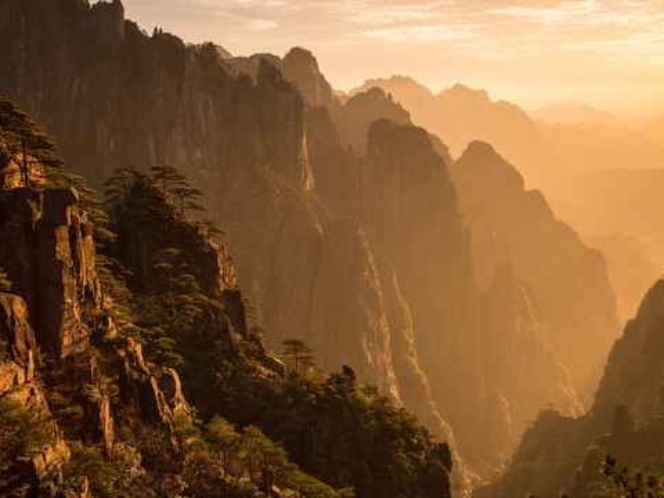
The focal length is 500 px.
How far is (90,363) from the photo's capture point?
27850 millimetres

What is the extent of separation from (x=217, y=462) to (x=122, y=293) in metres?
14.6

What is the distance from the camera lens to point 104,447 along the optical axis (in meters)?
26.5

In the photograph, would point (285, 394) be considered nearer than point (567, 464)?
Yes

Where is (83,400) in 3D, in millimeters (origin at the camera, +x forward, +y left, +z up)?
(26470, 12637, -7741)

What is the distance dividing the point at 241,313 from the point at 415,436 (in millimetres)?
21056

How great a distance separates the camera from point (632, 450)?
61631 mm

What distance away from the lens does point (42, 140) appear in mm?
34074

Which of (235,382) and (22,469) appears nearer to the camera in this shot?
(22,469)

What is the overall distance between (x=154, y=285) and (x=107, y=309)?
34.0ft

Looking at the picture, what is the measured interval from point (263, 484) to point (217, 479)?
355cm

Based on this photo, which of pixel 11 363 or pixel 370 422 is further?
pixel 370 422

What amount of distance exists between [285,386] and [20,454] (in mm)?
25130

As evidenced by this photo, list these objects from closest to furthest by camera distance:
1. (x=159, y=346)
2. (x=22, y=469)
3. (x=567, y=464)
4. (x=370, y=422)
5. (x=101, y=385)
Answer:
(x=22, y=469) < (x=101, y=385) < (x=159, y=346) < (x=370, y=422) < (x=567, y=464)

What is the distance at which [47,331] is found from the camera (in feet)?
88.7

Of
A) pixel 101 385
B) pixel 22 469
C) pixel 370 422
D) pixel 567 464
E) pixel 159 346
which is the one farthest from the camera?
pixel 567 464

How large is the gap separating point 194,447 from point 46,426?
406 inches

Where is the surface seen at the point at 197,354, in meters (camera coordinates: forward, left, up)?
(41.60, 10.91, -8.62)

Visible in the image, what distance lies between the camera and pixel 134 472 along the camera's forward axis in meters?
25.9

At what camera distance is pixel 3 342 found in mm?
23059

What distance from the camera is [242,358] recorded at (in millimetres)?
44120

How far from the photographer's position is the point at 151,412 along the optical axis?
1207 inches

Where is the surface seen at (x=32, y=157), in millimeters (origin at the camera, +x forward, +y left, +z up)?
(34924, 19996, 6165)
